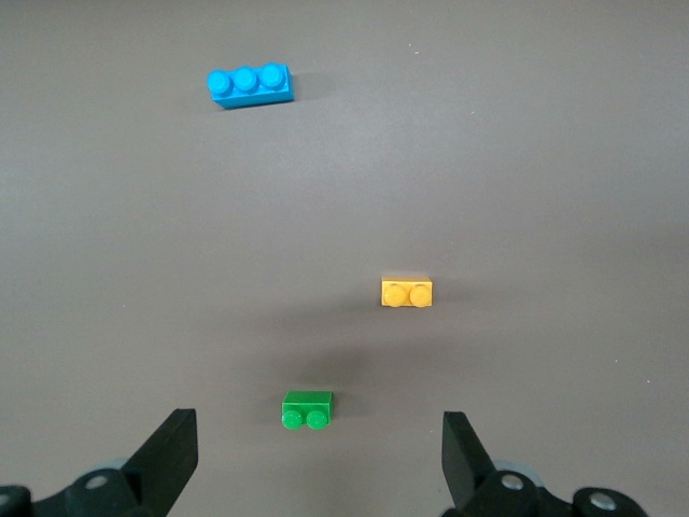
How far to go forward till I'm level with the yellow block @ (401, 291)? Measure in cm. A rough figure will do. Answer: Looks like 35 centimeters.
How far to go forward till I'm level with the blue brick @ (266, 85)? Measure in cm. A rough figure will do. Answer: Looks like 34 centimeters.
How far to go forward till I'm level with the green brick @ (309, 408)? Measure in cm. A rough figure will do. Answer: Looks like 37 centimeters.
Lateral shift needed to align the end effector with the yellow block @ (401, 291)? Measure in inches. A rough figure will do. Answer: Something like 3 inches right.
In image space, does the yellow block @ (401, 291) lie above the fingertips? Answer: Yes.
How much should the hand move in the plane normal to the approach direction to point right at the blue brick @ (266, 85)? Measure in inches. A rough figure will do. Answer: The gripper should go 3 inches left and 9 inches up.
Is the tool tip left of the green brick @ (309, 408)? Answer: No
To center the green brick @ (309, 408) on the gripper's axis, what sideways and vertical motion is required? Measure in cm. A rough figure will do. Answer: Go 4 centimeters left and 16 centimeters down.
